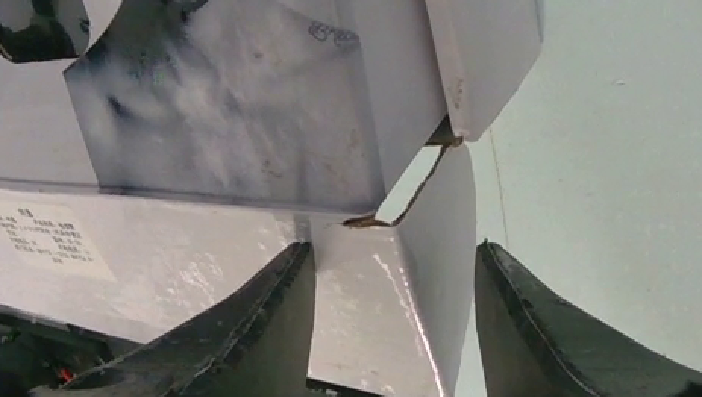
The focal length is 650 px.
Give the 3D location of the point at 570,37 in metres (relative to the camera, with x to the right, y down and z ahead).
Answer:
(0.066, -0.048, 0.190)

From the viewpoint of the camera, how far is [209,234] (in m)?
0.160

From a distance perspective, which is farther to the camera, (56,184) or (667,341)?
(667,341)

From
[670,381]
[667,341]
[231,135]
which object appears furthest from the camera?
[667,341]

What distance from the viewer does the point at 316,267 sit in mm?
146

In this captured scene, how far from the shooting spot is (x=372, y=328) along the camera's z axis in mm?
151

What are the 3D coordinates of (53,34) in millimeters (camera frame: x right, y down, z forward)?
(-72, -40, 163)

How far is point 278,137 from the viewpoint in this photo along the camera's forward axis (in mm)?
134

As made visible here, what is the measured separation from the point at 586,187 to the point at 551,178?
0.040 ft

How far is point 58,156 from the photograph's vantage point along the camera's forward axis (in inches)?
7.14

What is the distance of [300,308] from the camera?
0.127 meters

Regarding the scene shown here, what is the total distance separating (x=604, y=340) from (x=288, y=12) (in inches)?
3.10

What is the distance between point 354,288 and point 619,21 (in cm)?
10.9

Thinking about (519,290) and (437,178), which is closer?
(519,290)

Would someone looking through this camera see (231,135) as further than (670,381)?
Yes

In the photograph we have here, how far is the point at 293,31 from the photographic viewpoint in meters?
0.122

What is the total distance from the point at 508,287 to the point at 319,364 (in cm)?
7.5

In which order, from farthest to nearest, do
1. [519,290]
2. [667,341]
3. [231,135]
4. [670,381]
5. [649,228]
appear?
[667,341], [649,228], [231,135], [519,290], [670,381]

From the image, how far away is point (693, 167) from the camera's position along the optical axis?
191mm

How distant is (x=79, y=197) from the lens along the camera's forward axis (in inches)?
7.12

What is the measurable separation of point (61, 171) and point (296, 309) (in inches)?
3.82

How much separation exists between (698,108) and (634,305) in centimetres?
8.2

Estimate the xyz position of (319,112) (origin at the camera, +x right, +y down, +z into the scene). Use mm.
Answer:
(-6, -17, 126)
